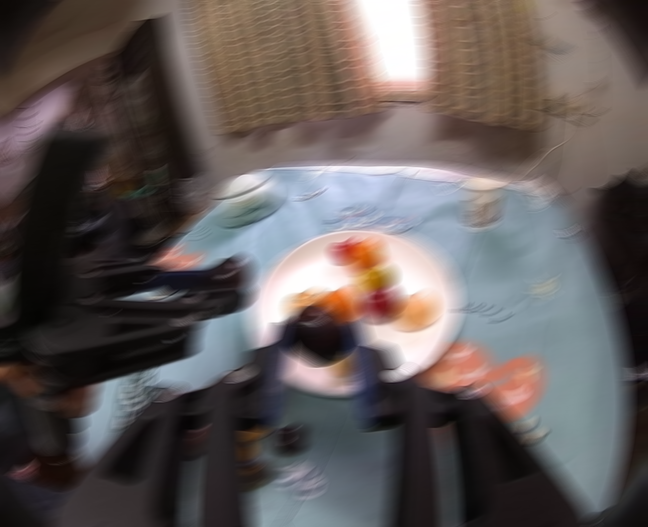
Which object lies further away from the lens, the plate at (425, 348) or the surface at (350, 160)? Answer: the surface at (350, 160)
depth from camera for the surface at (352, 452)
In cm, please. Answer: about 19 cm
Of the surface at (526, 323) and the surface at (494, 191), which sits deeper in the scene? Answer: the surface at (494, 191)
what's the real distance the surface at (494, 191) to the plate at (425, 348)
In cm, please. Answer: about 28 cm
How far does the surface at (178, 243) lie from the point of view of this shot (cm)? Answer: about 52 cm
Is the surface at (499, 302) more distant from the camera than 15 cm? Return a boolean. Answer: true
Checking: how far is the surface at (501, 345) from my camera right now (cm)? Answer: about 22 cm
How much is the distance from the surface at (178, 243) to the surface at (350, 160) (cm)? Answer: about 88 cm
